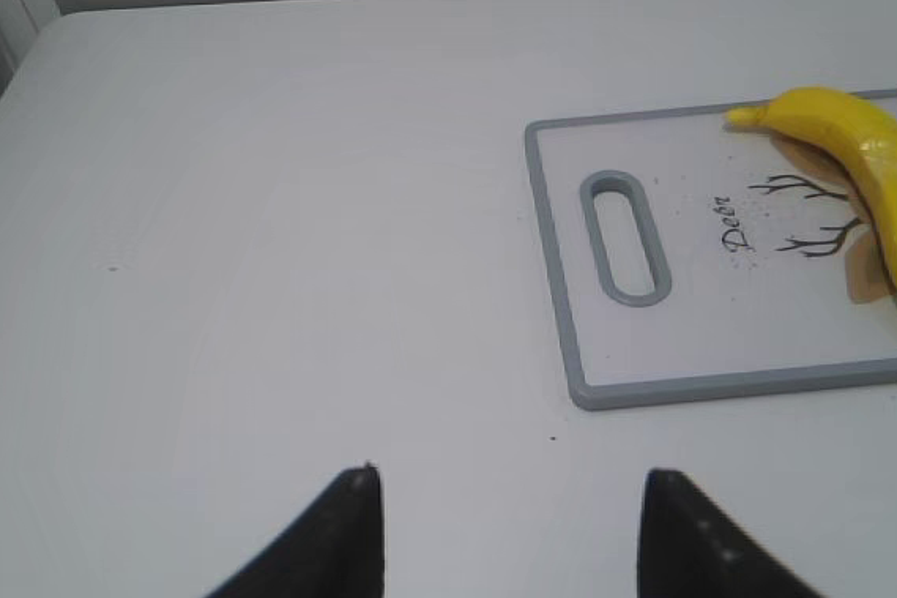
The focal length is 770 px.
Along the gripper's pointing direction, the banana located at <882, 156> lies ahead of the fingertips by 14.0 in.
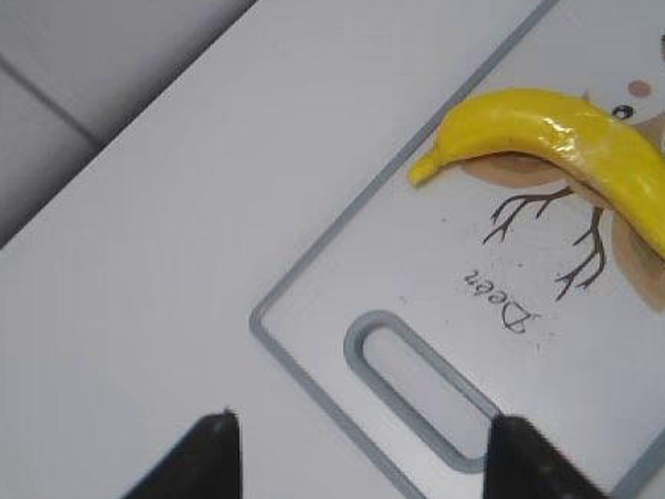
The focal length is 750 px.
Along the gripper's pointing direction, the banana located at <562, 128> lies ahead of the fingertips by 12.3 in.
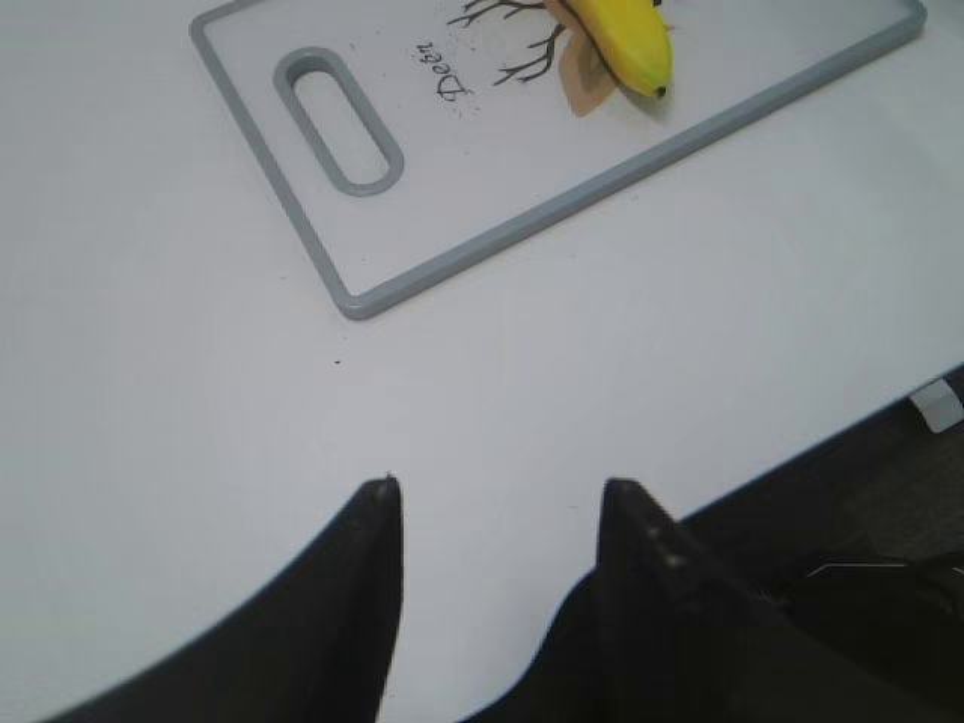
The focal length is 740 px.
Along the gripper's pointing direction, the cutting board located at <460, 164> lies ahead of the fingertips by 11.6 in.
